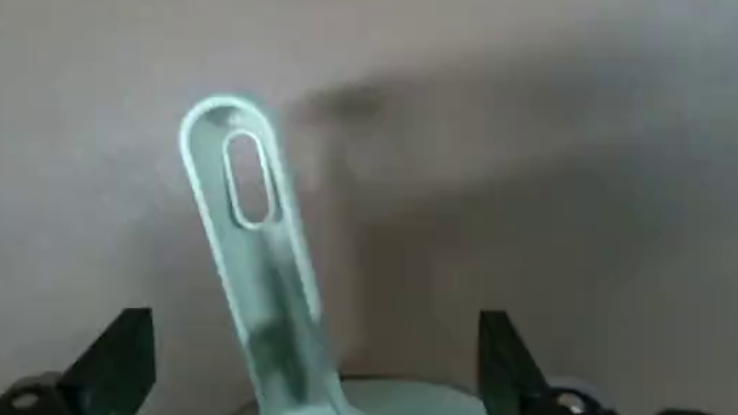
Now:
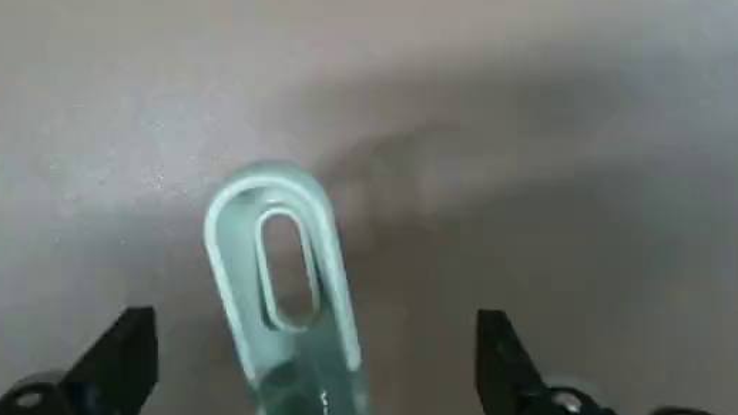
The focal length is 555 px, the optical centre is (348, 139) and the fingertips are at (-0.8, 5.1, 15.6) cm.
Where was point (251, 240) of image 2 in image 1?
[219, 153]
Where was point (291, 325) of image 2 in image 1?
[253, 223]
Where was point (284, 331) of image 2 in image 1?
[248, 229]
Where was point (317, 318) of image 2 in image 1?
[272, 219]
